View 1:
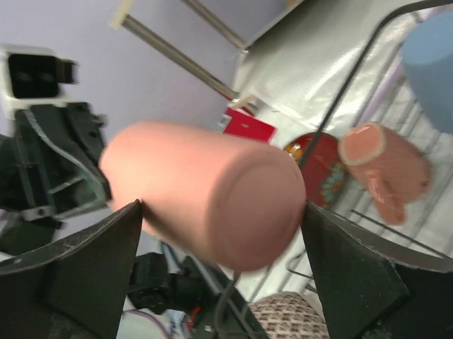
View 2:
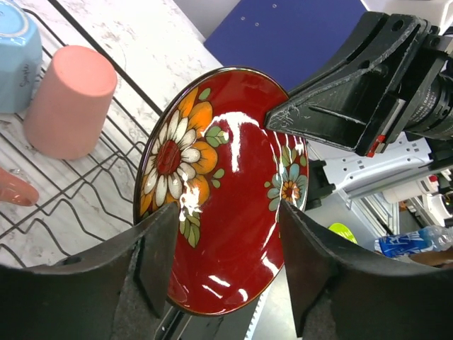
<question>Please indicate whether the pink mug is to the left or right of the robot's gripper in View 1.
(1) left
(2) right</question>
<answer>2</answer>
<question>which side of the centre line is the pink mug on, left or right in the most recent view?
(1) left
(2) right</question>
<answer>1</answer>
